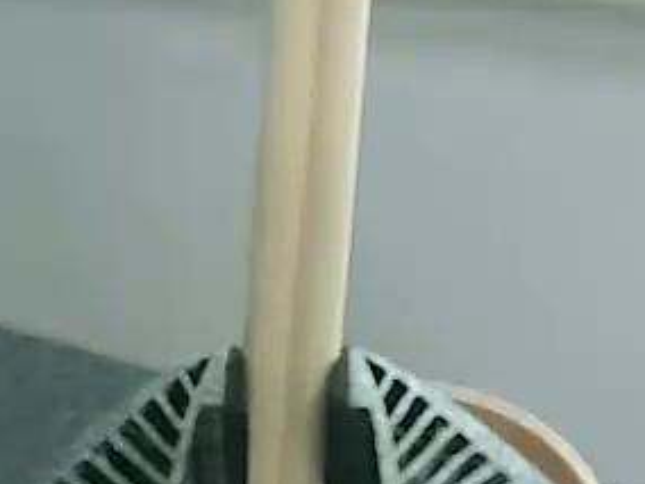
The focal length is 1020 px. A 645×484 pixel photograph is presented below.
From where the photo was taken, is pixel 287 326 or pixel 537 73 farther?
pixel 537 73

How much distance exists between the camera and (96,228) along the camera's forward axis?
55.4 centimetres

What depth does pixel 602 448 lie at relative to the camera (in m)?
0.474

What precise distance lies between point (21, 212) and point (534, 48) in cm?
30.7

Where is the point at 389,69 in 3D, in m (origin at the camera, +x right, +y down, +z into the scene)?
(0.029, -0.075, 0.440)

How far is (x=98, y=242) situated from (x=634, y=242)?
0.931 feet

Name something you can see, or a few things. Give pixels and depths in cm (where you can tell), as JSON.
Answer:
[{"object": "cup", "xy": [534, 455]}, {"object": "chopstick", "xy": [323, 78], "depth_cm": 11.8}]

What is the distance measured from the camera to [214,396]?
11.8 cm

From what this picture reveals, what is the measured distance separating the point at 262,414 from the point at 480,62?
31.9cm

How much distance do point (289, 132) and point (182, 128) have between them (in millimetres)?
391

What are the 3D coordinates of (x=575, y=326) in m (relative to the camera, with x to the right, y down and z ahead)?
(0.112, 0.037, 0.454)

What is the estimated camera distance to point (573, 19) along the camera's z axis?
0.394 metres

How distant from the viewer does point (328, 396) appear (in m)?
0.124

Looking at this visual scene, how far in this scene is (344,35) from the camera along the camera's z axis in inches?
4.61

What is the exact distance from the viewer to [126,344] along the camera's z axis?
0.579 m

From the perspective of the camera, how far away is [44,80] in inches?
20.75

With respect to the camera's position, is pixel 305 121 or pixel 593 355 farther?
pixel 593 355
